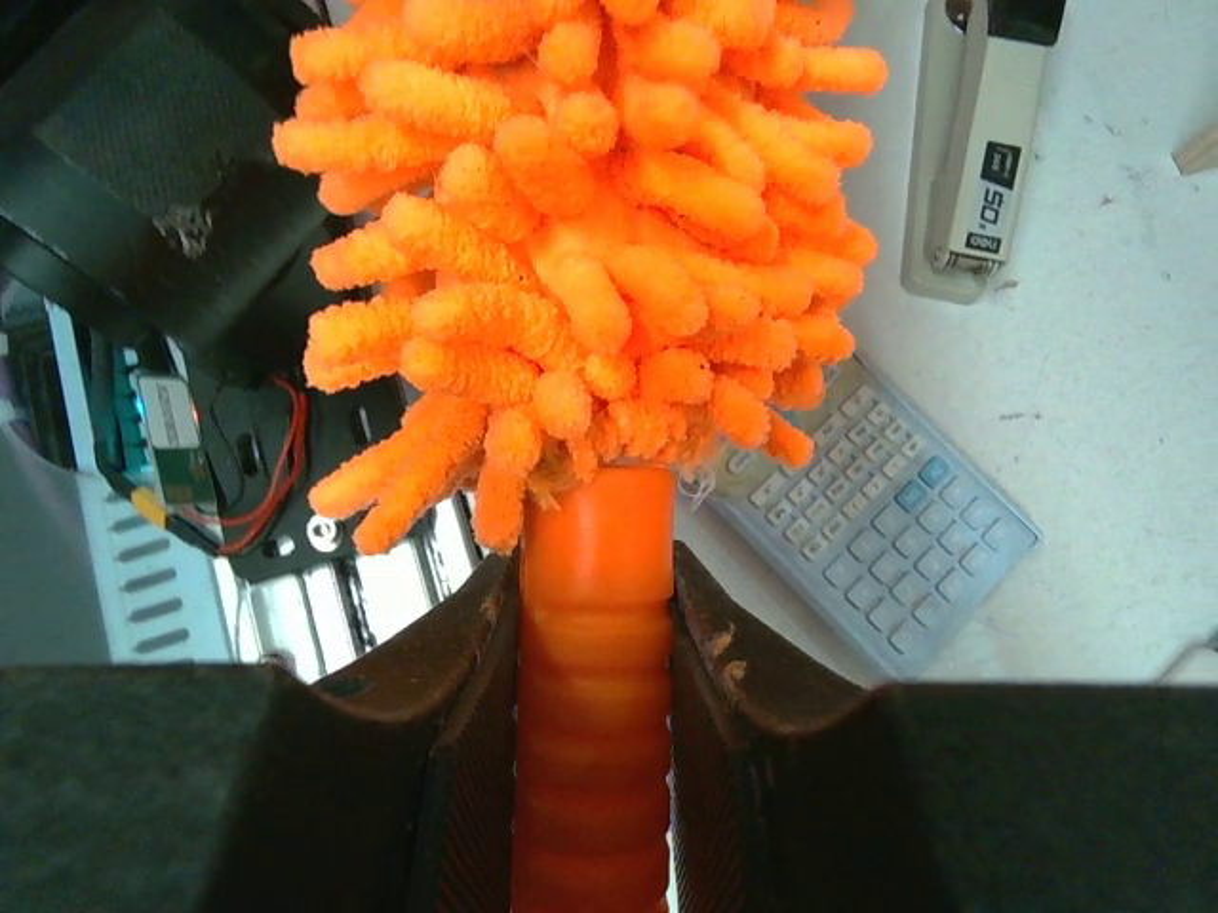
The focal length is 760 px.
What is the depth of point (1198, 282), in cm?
31.5
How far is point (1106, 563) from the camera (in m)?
0.289
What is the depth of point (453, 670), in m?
0.081
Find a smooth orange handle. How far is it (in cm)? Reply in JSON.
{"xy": [594, 742], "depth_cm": 10.5}
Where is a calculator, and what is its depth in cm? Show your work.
Position in the image: (889, 533)
Opposite edges: (796, 589), (944, 441)
Span in pixels = √((944 - 796)² + (589 - 441)²) = 209 px
Actual span ≈ 7.9 cm
Distance = focal length · actual span / span in pixels = 760 · 7.9 / 209 = 28.7 cm
